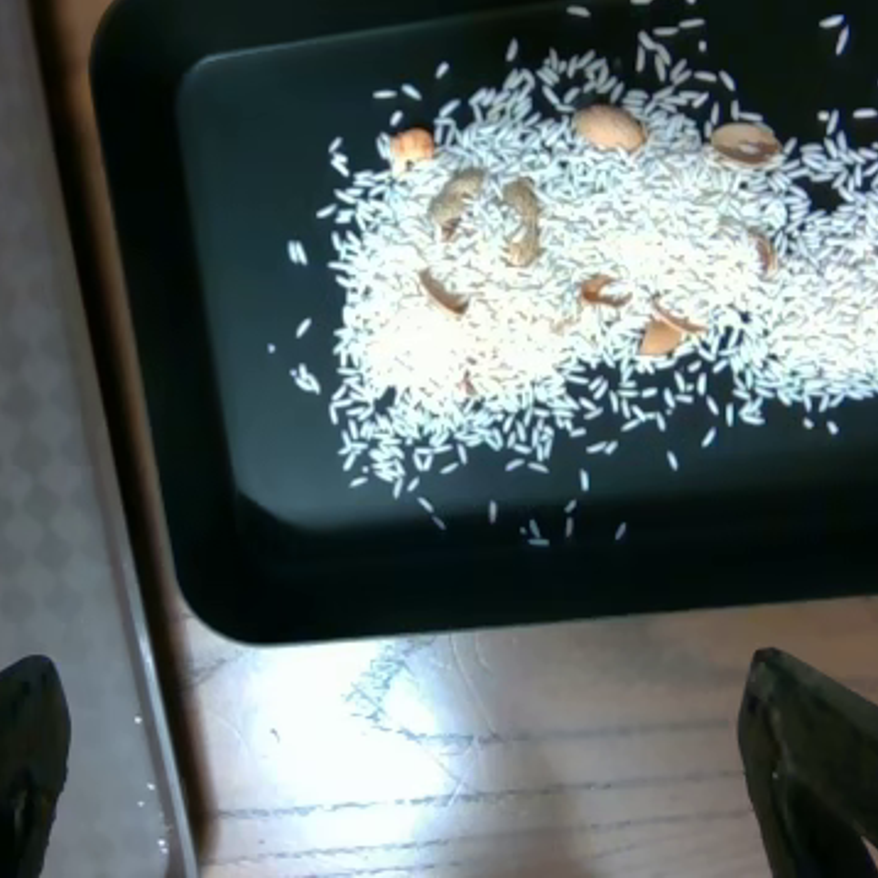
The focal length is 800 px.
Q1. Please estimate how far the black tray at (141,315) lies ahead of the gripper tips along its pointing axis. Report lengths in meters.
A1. ~0.153 m.

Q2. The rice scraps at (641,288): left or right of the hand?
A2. Right.

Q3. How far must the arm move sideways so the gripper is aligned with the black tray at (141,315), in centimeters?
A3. 7.3 cm left.

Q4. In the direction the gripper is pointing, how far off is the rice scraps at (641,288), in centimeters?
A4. ~16.9 cm.

